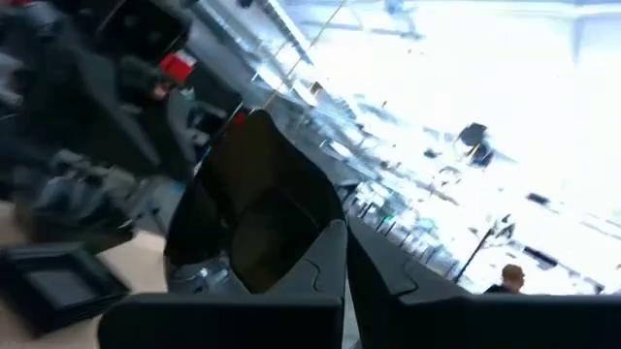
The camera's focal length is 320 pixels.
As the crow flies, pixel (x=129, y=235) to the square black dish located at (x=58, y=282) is 0.09 metres.
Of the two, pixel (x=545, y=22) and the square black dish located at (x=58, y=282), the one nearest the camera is the square black dish located at (x=58, y=282).
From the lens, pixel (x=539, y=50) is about 2.44 metres away.
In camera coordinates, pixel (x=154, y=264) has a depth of 0.35 metres.
